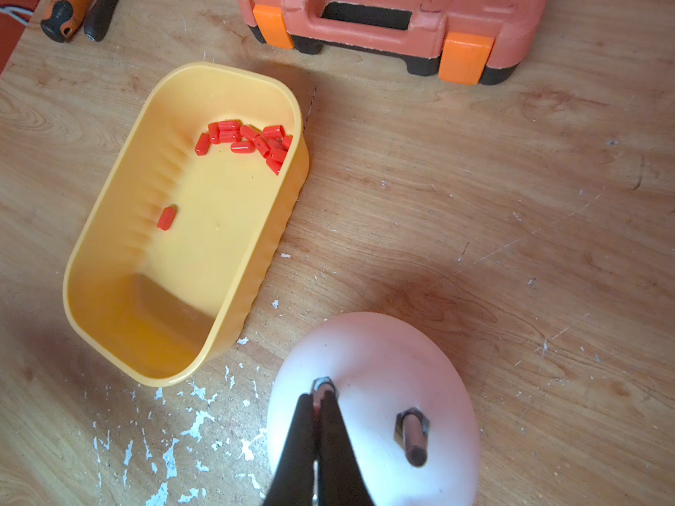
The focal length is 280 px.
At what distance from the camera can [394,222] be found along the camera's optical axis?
25.6 centimetres

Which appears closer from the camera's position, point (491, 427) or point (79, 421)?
point (491, 427)

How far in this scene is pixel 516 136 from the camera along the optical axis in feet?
0.819

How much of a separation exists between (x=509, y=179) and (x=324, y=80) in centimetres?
20.0

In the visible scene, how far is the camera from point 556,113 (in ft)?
0.811

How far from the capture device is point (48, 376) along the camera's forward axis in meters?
0.301

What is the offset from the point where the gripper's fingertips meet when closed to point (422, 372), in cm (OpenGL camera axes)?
(4.5, -0.3, -4.0)

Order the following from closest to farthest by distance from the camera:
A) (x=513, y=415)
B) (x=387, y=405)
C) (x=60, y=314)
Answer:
(x=387, y=405) < (x=513, y=415) < (x=60, y=314)

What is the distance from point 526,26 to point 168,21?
42.1 cm

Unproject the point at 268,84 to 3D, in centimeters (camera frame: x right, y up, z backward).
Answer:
(-5.8, 13.1, -22.9)

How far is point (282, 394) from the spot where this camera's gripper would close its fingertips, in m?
0.049

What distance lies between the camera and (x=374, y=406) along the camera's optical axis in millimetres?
124

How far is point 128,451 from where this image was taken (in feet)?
0.877

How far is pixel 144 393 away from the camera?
274 mm

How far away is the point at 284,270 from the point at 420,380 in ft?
0.545

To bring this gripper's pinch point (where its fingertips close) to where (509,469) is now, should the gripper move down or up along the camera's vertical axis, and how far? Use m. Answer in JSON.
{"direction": "down", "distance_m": 0.093}

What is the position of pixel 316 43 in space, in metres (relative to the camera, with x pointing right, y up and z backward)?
(-0.022, 0.200, -0.284)

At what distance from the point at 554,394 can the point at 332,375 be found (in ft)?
0.599

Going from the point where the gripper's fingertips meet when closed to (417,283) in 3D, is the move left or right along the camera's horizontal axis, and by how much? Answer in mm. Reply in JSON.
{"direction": "right", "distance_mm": 73}

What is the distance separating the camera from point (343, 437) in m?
0.075

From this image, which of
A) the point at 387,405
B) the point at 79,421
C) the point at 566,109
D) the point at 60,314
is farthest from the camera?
the point at 60,314

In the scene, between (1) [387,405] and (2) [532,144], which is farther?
(2) [532,144]

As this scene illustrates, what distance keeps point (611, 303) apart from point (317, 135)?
0.883ft

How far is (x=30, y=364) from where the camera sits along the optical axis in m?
0.309

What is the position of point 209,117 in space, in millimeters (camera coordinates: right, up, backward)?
(-142, 140, -300)

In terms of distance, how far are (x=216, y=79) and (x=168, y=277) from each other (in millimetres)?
190

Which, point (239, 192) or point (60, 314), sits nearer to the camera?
point (239, 192)
